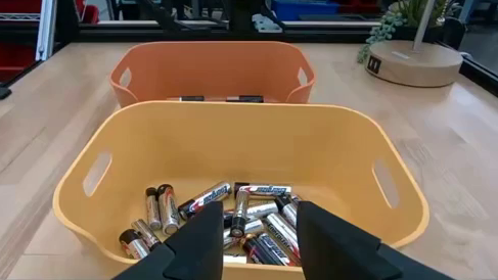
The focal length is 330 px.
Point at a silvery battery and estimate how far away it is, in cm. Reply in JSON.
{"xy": [153, 221], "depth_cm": 26.4}
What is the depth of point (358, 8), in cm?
334.2
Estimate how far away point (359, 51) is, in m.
0.612
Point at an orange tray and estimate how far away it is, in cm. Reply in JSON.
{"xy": [165, 70], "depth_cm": 42.8}
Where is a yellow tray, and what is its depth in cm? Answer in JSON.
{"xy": [188, 145], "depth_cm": 28.9}
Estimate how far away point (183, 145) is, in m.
0.290
